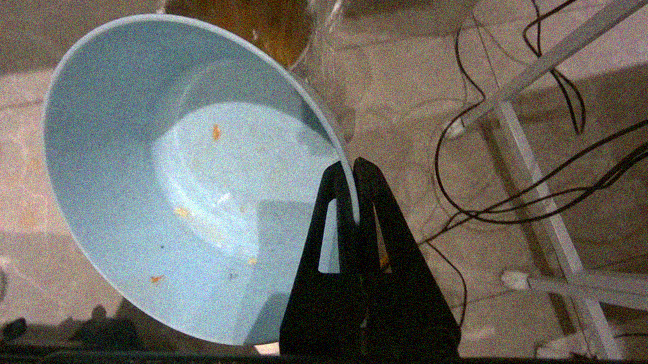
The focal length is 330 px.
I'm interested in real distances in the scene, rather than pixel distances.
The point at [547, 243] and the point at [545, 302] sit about 12.9cm from each other.
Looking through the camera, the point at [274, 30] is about 51.9cm away.
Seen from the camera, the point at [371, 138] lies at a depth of 70.9cm.
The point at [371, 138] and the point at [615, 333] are 66.2cm apart.
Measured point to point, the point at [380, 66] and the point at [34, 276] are 82.3cm apart.
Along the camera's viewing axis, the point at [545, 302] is 69.5cm out.
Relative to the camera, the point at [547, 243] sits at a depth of 73.0cm.
